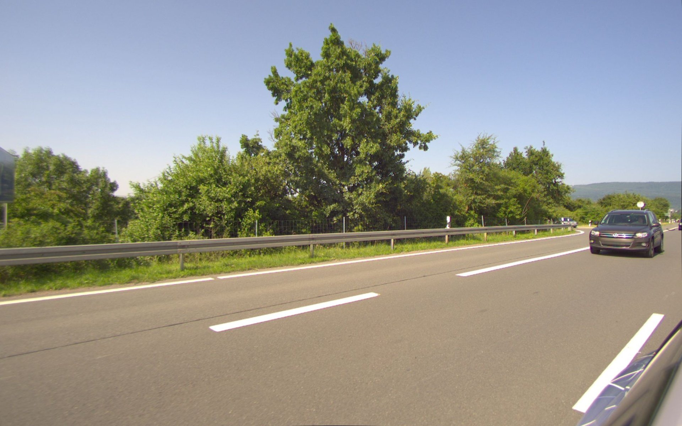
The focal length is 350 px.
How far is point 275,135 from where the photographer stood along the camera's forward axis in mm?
16145

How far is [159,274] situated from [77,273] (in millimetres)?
1778

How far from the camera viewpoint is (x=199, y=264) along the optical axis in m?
9.22

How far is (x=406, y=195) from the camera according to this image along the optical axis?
18.0 m

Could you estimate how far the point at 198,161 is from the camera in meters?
12.4

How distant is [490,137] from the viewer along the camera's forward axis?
2489 cm

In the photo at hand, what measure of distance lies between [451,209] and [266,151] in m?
13.3

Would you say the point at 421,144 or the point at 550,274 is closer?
the point at 550,274

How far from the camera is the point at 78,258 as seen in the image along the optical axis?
7.27 meters

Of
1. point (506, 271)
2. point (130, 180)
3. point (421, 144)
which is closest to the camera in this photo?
point (506, 271)

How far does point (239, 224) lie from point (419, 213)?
10.9 metres

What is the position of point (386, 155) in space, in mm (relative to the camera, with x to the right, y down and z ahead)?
(2200, -2251, 15446)

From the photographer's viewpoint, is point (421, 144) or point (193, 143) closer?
point (193, 143)

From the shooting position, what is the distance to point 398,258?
11613 millimetres

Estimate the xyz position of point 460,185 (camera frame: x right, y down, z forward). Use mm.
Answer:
(9987, -1849, 28347)

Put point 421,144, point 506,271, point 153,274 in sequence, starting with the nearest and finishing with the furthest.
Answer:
point 153,274
point 506,271
point 421,144

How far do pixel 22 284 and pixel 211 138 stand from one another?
699cm

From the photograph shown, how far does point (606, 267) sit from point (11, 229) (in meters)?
14.8

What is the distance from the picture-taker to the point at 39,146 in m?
18.1

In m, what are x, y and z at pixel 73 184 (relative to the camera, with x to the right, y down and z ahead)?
(-13.13, -1.18, 17.60)

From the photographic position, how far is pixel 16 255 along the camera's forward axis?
6.68 metres

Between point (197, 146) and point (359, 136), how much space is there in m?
6.72

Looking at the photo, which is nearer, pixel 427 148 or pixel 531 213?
pixel 427 148
